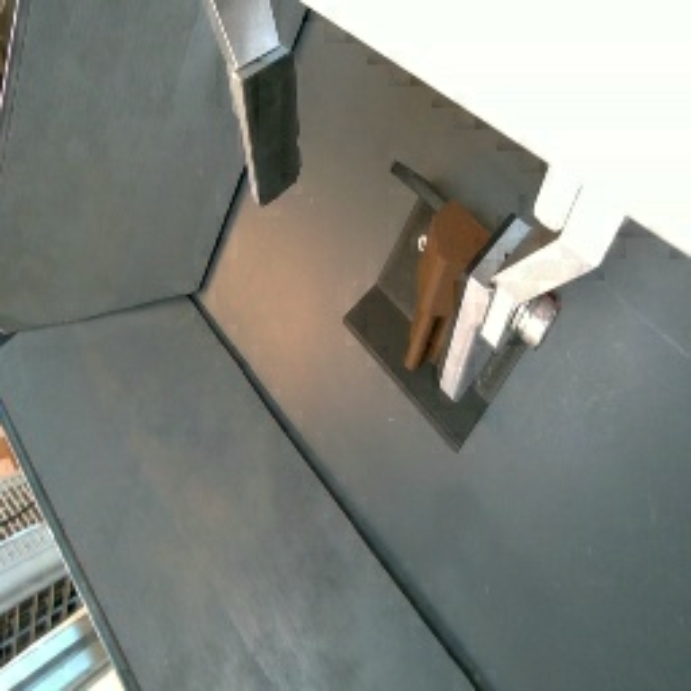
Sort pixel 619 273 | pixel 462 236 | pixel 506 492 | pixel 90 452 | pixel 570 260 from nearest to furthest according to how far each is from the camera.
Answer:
1. pixel 570 260
2. pixel 462 236
3. pixel 619 273
4. pixel 506 492
5. pixel 90 452

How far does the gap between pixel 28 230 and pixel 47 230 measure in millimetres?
18

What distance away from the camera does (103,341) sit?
46.0 centimetres

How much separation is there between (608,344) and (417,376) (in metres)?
0.134

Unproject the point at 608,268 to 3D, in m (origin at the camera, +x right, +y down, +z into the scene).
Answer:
(0.186, -0.039, 0.286)

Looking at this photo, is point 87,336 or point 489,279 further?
point 87,336

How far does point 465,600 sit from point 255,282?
0.983 feet

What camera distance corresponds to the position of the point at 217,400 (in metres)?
0.436

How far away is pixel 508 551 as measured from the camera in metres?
0.334

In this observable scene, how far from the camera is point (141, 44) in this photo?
37.1 cm

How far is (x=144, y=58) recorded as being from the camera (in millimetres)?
376

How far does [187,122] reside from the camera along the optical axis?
0.402m

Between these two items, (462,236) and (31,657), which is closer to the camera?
(462,236)

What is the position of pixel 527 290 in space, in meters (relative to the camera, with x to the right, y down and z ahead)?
(0.044, -0.010, 0.098)

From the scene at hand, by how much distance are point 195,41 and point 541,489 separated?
1.334 ft

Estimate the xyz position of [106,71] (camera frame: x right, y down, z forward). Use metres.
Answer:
(-0.208, -0.186, 0.376)

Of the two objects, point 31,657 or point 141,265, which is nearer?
point 31,657

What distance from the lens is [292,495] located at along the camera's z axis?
40.1 cm

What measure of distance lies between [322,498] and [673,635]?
27.1 cm

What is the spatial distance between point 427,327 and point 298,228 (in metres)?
0.168

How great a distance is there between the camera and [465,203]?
329 mm

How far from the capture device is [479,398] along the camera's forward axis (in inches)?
12.90

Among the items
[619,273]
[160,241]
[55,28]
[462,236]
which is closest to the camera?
[462,236]
